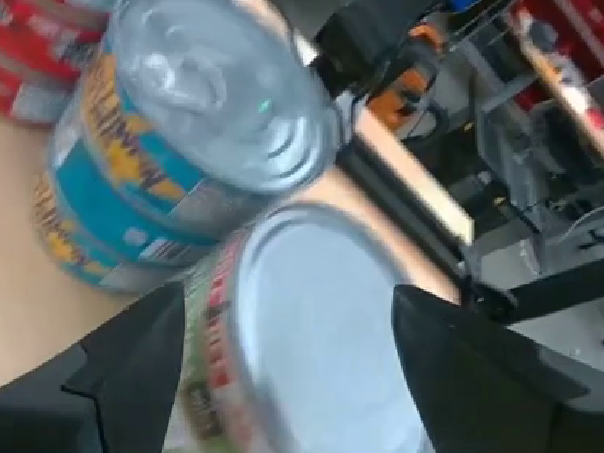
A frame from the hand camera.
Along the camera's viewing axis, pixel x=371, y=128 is 74.5 cm out.
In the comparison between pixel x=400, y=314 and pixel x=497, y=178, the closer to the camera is pixel x=400, y=314.
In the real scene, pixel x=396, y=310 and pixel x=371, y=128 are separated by 66.9 cm, point to point.
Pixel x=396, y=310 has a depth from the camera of 10.4 cm.
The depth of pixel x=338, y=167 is 63.6 cm.
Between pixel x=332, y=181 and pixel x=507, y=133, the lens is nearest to pixel x=332, y=181.
